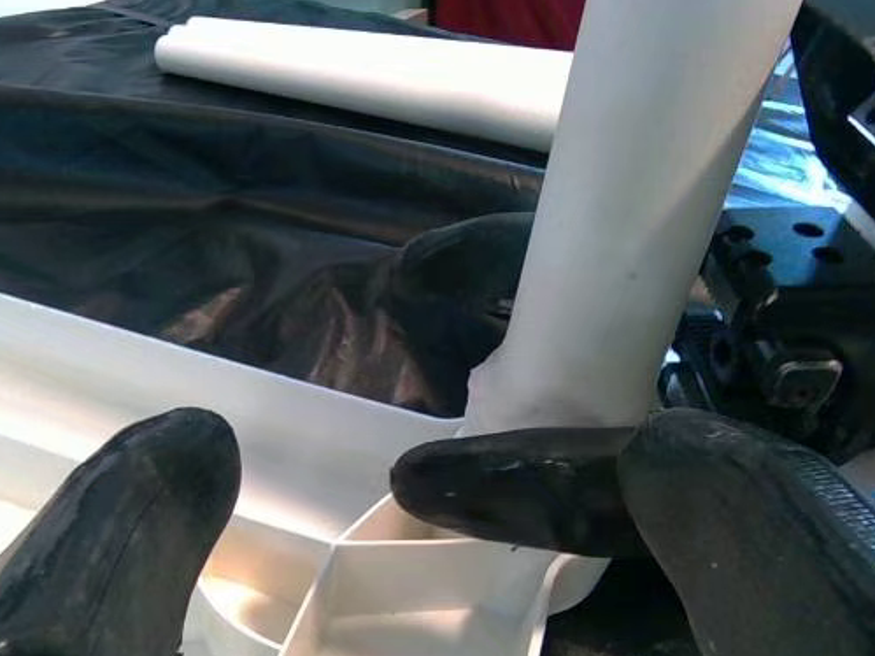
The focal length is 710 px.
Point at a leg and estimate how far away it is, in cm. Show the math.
Pixel: (646, 214)
Edge pixels: (548, 167), (718, 217)
Size in the image = sqrt((718 - 548)**2 + (217 - 167)**2) = 177 px
Actual size ~ 3.3 cm
Distance = focal length * actual size / size in the image = 710 * 3.3 / 177 = 13.2 cm
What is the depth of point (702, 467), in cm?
8.1
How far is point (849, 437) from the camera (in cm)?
13.7
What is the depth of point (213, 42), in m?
0.435
